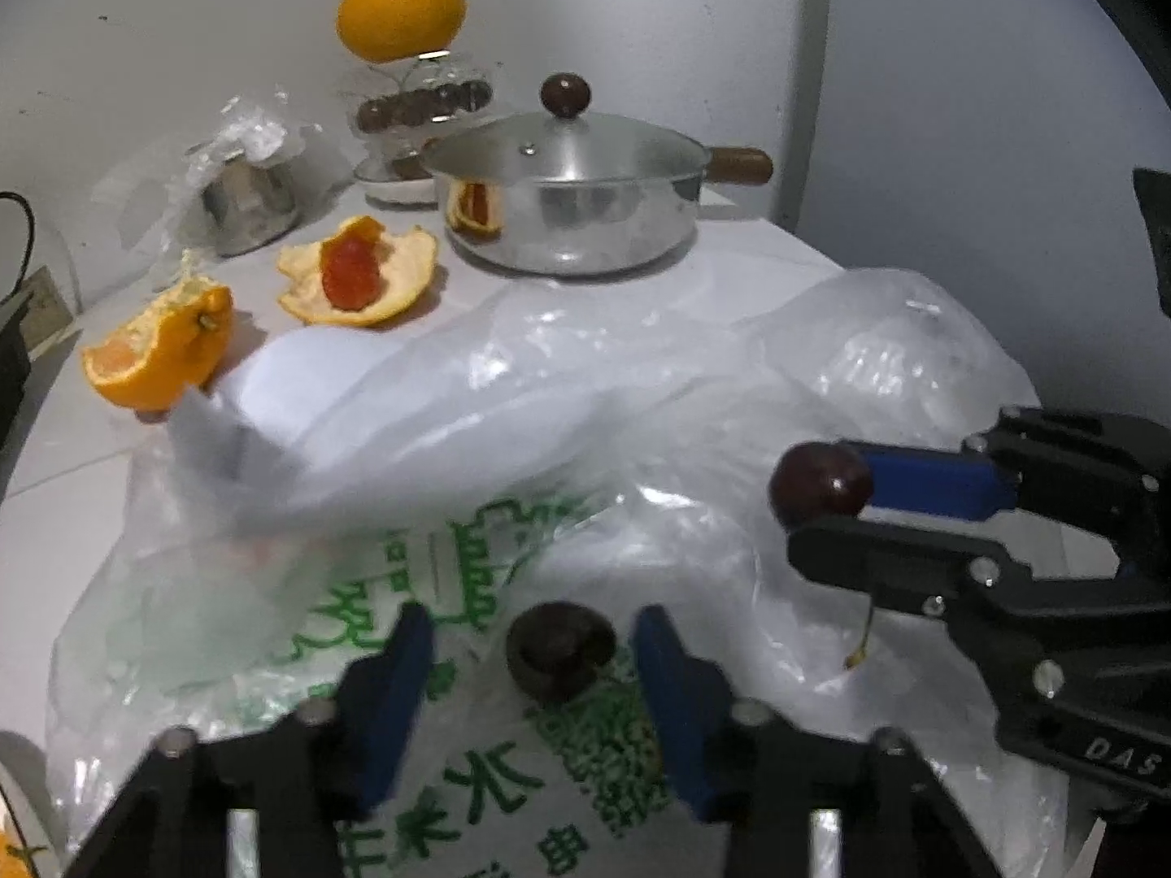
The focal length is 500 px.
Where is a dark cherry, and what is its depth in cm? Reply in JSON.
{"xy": [557, 656], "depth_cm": 11.3}
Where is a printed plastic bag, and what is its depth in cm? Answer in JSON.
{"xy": [451, 821], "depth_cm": 10.9}
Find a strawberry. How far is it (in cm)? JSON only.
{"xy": [359, 273], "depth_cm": 22.6}
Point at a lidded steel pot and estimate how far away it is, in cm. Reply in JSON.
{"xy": [566, 205], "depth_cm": 21.2}
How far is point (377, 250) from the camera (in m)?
0.240
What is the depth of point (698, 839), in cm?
10.2
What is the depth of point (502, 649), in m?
0.136
